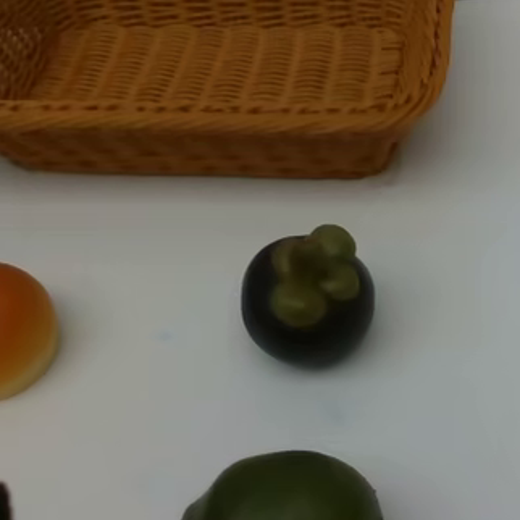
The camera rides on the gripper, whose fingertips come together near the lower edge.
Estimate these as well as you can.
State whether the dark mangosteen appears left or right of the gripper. left
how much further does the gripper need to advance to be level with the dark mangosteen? approx. 298 mm
